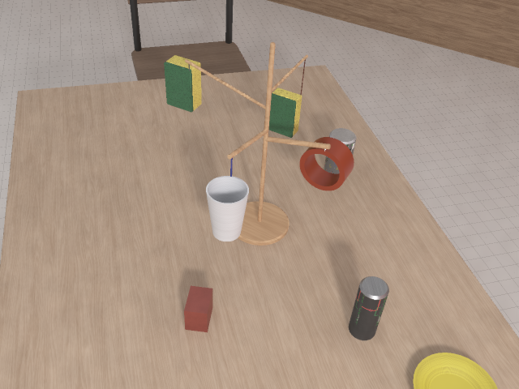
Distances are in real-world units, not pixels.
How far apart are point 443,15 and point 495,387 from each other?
9.332ft

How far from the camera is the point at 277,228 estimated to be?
125.9cm

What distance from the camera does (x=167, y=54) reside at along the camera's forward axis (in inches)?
88.39

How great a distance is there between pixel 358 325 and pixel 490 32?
2795 mm

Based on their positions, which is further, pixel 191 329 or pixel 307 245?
pixel 307 245

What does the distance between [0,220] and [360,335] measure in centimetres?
161.6

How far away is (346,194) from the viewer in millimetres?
1384

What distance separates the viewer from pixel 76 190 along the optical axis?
1.340 m

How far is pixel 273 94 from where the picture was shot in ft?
3.999

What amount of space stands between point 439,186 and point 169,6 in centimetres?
224.5

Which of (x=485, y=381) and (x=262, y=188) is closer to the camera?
(x=485, y=381)

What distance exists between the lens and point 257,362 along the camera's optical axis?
1.017 meters

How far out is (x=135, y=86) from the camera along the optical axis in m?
1.712

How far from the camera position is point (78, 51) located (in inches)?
124.90

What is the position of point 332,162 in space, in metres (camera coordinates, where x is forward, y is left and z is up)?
(1.387, -0.181, 0.080)

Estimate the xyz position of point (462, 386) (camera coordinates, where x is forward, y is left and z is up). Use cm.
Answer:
(99.8, -36.4, -34.6)

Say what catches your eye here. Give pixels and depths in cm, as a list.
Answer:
- cup [225, 212]: 99.3 cm

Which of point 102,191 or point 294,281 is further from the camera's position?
point 102,191
